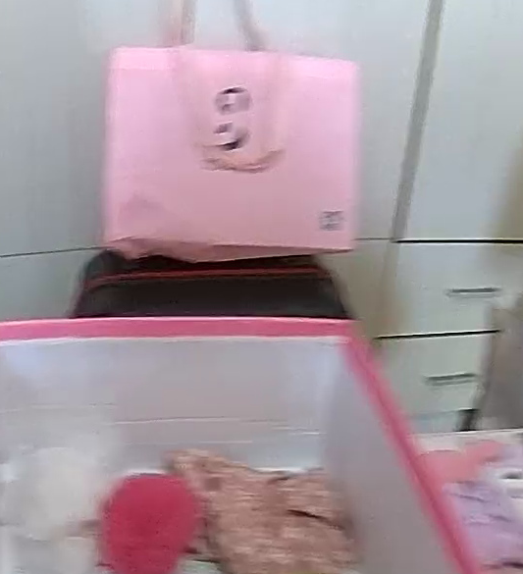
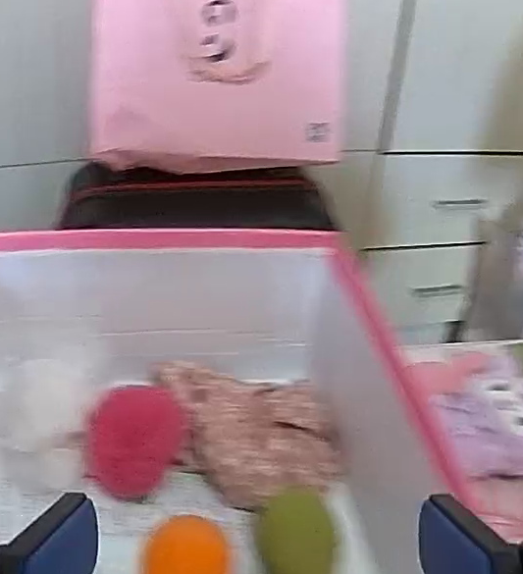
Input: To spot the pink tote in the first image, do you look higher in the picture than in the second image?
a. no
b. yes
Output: a.
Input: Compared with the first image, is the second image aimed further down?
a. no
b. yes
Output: b.
